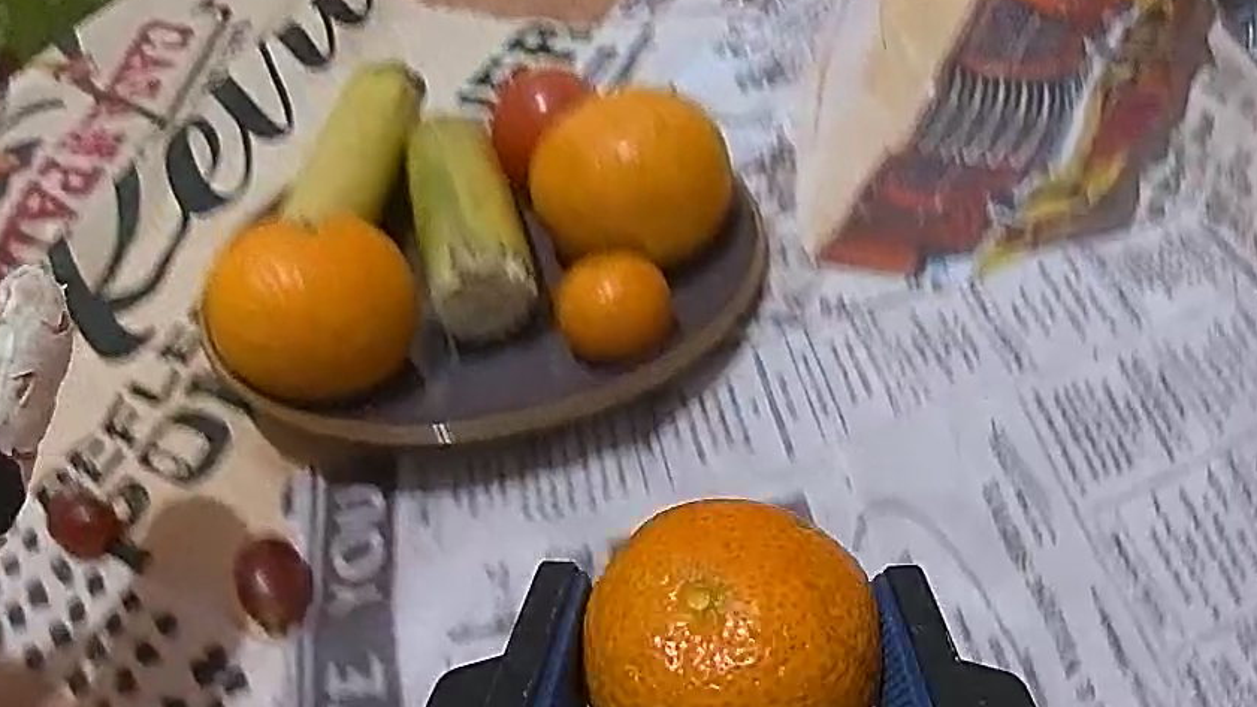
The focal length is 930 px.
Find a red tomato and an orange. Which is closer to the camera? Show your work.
Red tomato: pixel (528, 97), depth: about 32.8 cm
Orange: pixel (728, 624), depth: about 9.9 cm
Comparison: 9.9 < 32.8
Closer: orange
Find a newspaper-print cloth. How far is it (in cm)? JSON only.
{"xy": [1076, 347], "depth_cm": 26.8}
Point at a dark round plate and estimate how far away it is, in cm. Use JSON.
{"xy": [453, 395], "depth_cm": 26.5}
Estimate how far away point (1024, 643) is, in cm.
20.8
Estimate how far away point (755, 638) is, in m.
0.10
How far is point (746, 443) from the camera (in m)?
0.26
